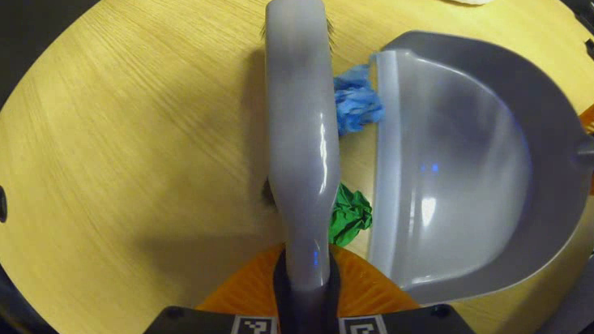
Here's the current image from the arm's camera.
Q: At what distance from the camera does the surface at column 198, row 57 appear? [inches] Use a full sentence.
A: The surface at column 198, row 57 lies at roughly 7.6 inches from the camera.
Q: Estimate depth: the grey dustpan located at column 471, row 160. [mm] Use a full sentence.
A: From where the picture was taken, the grey dustpan located at column 471, row 160 is about 174 millimeters away.
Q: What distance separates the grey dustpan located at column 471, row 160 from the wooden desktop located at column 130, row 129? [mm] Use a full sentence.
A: In the real scene, the grey dustpan located at column 471, row 160 and the wooden desktop located at column 130, row 129 are separated by 279 millimeters, point to point.
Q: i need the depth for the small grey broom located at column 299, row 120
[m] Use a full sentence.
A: The estimated depth of the small grey broom located at column 299, row 120 from the camera is 0.109 meters.
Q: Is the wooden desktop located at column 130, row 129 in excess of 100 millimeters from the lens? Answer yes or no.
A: yes
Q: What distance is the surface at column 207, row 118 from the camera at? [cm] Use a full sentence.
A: Seen from the camera, the surface at column 207, row 118 lies at a depth of 18.1 centimeters.
